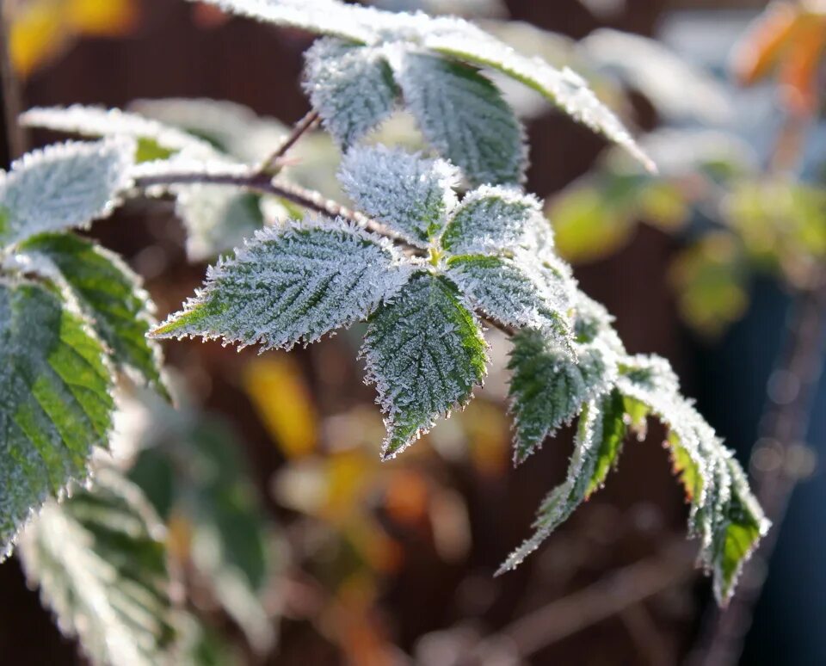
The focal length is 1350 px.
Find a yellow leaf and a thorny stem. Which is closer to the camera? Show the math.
Yellow leaf: at (282, 403), depth ≈ 46.1 cm
Thorny stem: at (292, 196), depth ≈ 24.7 cm
Depths: 24.7 < 46.1
Closer: thorny stem
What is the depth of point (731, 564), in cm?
23.2
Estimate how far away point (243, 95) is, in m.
0.580
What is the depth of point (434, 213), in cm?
22.3
